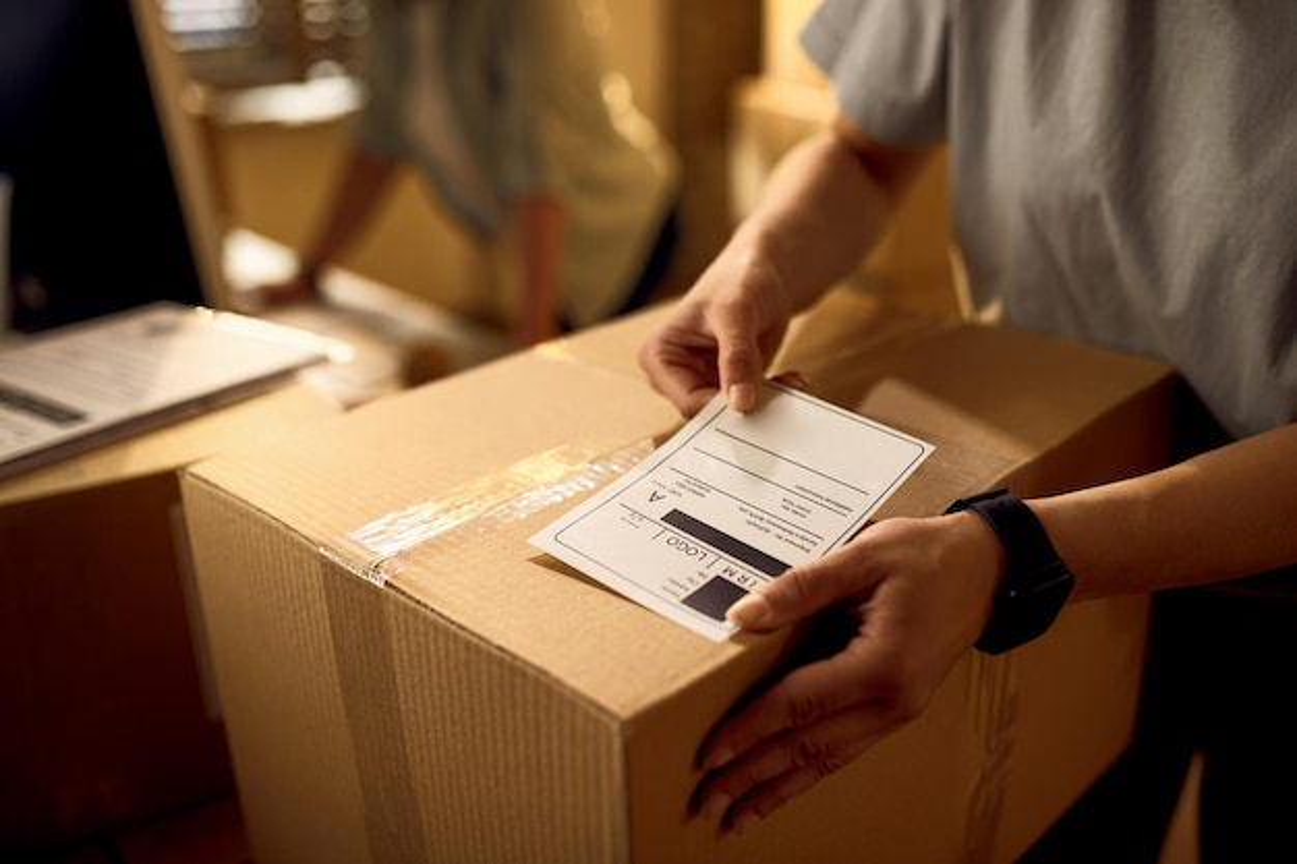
[request] What depth does the camera see the point at 736,421 at? No need to be exact.
[reply] Looks like 78 cm.
[request] What's the camera's distance to the wristwatch? No need to be exact.
[reply] Roughly 69 cm from the viewpoint.
[request] Based on this photo, what's the distance between the wristwatch at 1022,572 and the point at 1076,417? No need to be exact.
[reply] Estimated: 14 cm.
[request] How much distance separates the camera from the point at 958,695? No need to be exact.
[reply] Roughly 75 cm from the viewpoint.
[request] Please compute the straight-line distance between the point at 958,695 and the point at 707,479. No need to be exact.
[reply] Estimated: 14 cm.
[request] Camera-to-point at 707,479 range? No need to be exact.
[reply] About 74 cm from the camera.
